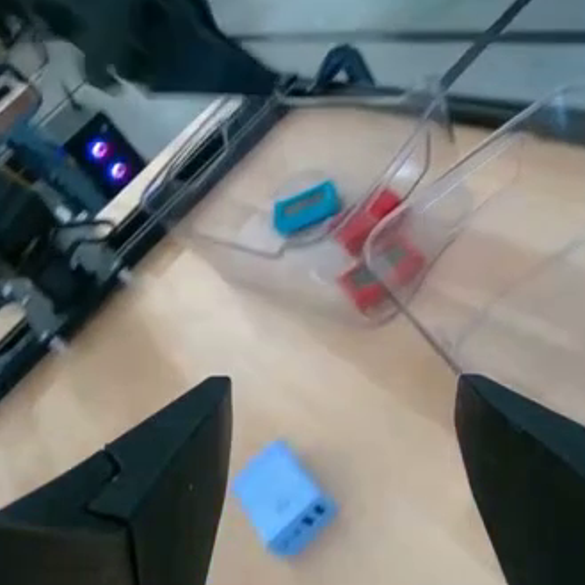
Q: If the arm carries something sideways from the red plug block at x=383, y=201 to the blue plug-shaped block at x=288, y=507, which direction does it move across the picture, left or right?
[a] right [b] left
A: [b]
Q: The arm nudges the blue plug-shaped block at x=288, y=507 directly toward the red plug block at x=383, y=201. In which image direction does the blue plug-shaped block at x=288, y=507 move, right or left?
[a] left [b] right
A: [b]
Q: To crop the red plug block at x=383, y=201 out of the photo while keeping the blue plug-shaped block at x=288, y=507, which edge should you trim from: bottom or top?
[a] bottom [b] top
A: [b]
